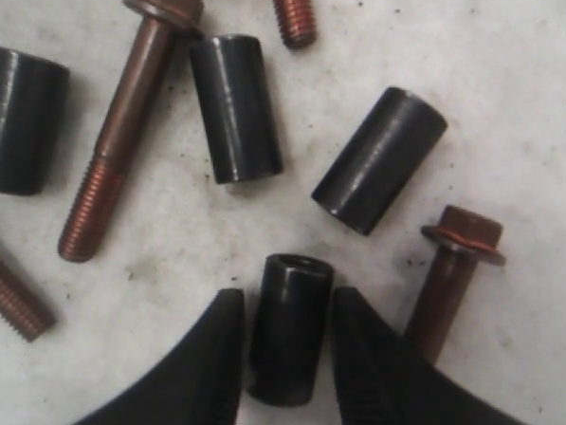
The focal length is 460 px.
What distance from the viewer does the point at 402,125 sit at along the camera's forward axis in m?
0.106

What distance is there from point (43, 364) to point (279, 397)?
6.7 centimetres

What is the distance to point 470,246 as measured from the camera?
4.35 inches

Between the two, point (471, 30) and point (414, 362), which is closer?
point (414, 362)

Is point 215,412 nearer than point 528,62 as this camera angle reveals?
Yes

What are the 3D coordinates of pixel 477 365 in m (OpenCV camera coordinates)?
(0.052, 0.041, 0.127)

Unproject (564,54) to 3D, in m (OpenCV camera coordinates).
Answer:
(0.072, -0.041, 0.118)

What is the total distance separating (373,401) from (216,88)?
0.239 ft

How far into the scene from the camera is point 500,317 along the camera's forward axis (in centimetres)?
12.6

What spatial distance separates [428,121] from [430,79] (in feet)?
0.064

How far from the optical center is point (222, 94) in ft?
0.350

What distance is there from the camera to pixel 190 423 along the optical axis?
0.209ft

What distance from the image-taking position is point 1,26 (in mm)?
121

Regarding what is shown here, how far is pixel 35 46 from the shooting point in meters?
0.121

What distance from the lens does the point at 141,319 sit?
0.128 metres

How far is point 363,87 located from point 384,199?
3.1 centimetres

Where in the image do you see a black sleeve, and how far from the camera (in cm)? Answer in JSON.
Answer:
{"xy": [288, 332], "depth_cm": 11.1}
